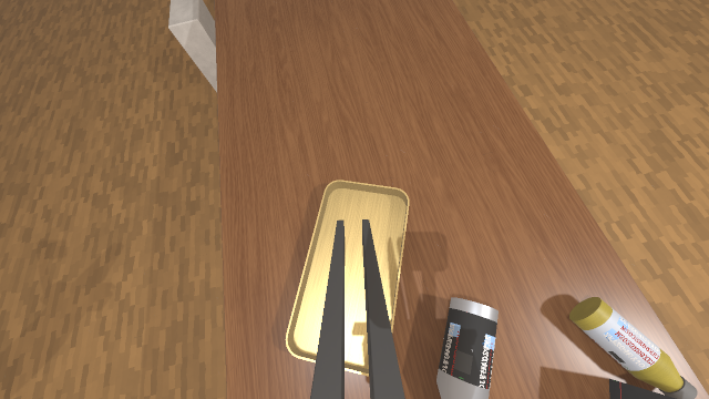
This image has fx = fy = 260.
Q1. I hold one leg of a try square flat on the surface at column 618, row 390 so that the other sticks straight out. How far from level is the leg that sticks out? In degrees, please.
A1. 0

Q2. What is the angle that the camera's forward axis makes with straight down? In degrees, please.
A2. 23

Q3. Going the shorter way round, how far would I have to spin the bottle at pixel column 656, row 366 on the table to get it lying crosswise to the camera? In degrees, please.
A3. 50

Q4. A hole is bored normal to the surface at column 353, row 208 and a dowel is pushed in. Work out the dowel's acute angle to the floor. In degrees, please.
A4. 90

